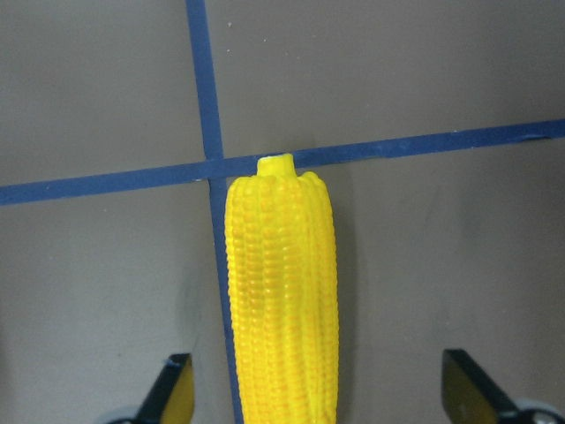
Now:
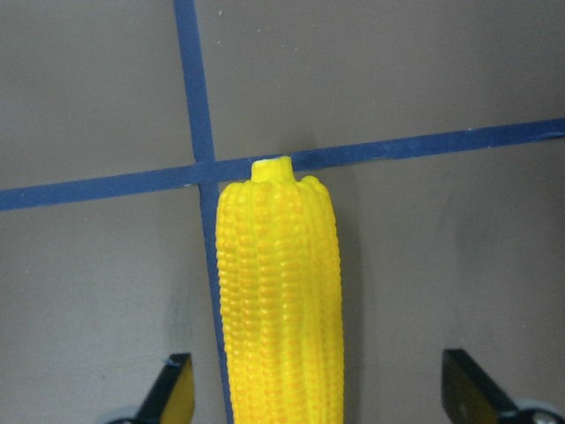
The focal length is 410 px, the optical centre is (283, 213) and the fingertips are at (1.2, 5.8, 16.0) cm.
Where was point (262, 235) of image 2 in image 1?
[267, 222]
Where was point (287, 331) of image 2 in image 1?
[288, 308]
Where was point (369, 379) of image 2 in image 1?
[361, 358]
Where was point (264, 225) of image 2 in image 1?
[269, 214]
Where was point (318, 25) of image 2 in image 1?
[319, 35]
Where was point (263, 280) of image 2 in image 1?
[267, 263]
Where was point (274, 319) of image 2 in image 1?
[277, 298]
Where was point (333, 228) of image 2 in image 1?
[330, 218]
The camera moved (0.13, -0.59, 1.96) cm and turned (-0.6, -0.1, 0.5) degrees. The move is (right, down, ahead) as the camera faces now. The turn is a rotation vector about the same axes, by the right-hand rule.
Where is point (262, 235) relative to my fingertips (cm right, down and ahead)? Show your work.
Match in image 1: (267, 222)
Lens distortion: small
Corrected for the turn = (267, 222) rotated by (0.6, 0.1, -0.5) degrees = (268, 218)
Disparity in y = 218 - 235 = -17 px
Pixels from centre = 218 - 213 = 5 px
Depth = (focal length × move down - pixels from centre × move ahead) / disparity = (410 × (-0.59) - 5 × 1.96) / (-17) = (-241.9 - 9.8) / (-17) = -251.7 / (-17) = 14.8 cm
Right of the camera = (x - centre x) × depth / focal length = (262 - 283) × 14.8 / 410 = -0.8 cm
Down from the camera = (y - centre y) × depth / focal length = (235 - 213) × 14.8 / 410 = 0.8 cm
Offset = (right, down, depth) - fingertips = (-0.8, 0.8, 14.8) - (1.2, 5.8, 16.0) = (-2.0, -5.0, -1.2) cm
Between the fingers? no
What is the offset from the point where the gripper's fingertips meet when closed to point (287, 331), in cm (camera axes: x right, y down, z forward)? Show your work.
Match in image 1: (288, 308)
Lens distortion: small
Corrected for the turn = (288, 308) rotated by (0.6, 0.1, -0.5) degrees = (290, 303)
Disparity in y = 303 - 331 = -28 px
Pixels from centre = 303 - 213 = 90 px
Depth = (focal length × move down - pixels from centre × move ahead) / disparity = (410 × (-0.59) - 90 × 1.96) / (-28) = (-241.9 - 176.4) / (-28) = -418.3 / (-28) = 14.9 cm
Right of the camera = (x - centre x) × depth / focal length = (287 - 283) × 14.9 / 410 = 0.1 cm
Down from the camera = (y - centre y) × depth / focal length = (331 - 213) × 14.9 / 410 = 4.3 cm
Offset = (right, down, depth) - fingertips = (0.1, 4.3, 14.9) - (1.2, 5.8, 16.0) = (-1.1, -1.5, -1.1) cm
Between the fingers? maybe
